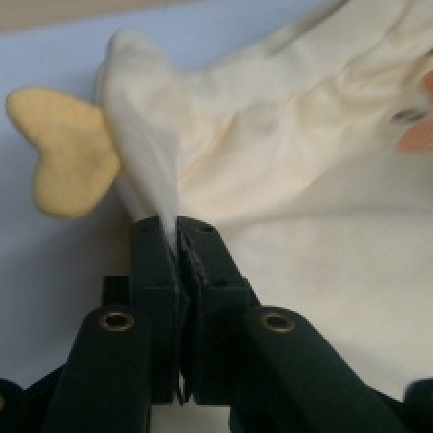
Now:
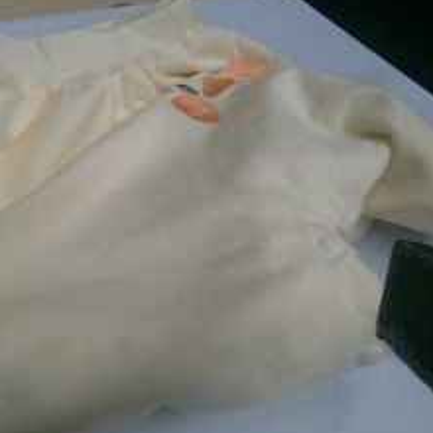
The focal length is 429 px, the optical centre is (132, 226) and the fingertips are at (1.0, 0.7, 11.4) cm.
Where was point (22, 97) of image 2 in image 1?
[194, 129]
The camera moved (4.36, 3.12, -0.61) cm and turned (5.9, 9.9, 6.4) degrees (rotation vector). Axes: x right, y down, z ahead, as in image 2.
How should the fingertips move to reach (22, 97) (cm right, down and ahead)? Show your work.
Same point in image 1: (194, 129)
Lens distortion: small
Corrected for the turn = (194, 129) rotated by (-5.9, -9.9, -6.4) degrees = (111, 173)
Shift in x = 111 − 22 = 89 px
Pixels from centre = 111 − 132 = -21 px
Depth = (focal length × move right − pixels from centre × move ahead) ÷ shift = (429 × 4.36 − (-21) × (-0.61)) ÷ 89 = (1870.44 − 12.81) ÷ 89 = 1857.63 ÷ 89 = 20.9 cm
Right of the camera = (x − centre x) × depth ÷ focal length = (22 − 132) × 20.9 ÷ 429 = -5.4 cm
Down from the camera = (y − centre y) × depth ÷ focal length = (97 − 226) × 20.9 ÷ 429 = -6.3 cm
Offset = (right, down, depth) − fingertips = (-5.4, -6.3, 20.9) − (1.0, 0.7, 11.4) = (-6.4, -7.0, 9.5) cm
Would the fingertips close on that exact spot? no
